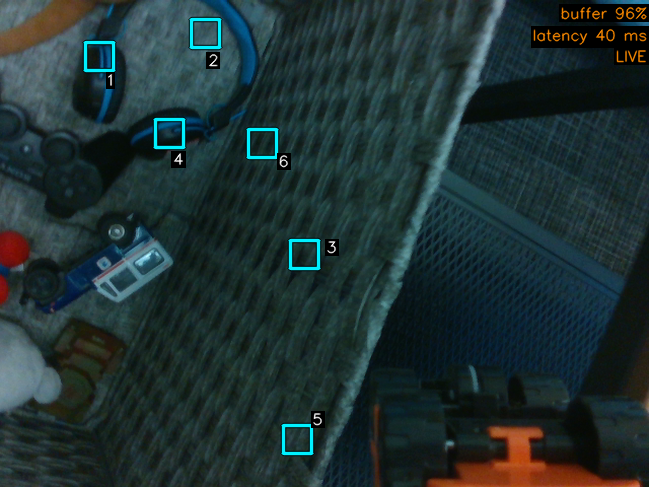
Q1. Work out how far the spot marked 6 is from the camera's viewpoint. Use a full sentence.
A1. Relative to the camera, the spot marked 6 sits at a depth of 526 millimetres.

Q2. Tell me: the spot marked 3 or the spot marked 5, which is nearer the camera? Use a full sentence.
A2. Weighing the spot marked 3 against the spot marked 5 for camera distance, the nearer is the spot marked 5.

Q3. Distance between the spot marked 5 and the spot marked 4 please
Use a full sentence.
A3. The 3D distance between the spot marked 5 and the spot marked 4 comes to 318 millimetres.

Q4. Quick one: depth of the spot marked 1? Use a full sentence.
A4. Measured from the camera, the spot marked 1 is 511 millimetres away.

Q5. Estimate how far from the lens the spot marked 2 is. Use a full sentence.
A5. The photo places the spot marked 2 at a depth of 579 millimetres.

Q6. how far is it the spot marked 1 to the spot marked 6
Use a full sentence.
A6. The distance from the spot marked 1 to the spot marked 6 is 149 millimetres.

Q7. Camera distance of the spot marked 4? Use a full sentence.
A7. Measured from the camera, the spot marked 4 is 541 millimetres away.

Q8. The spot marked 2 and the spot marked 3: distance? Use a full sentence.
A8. The spot marked 2 and the spot marked 3 sit about 294 millimetres from each other.

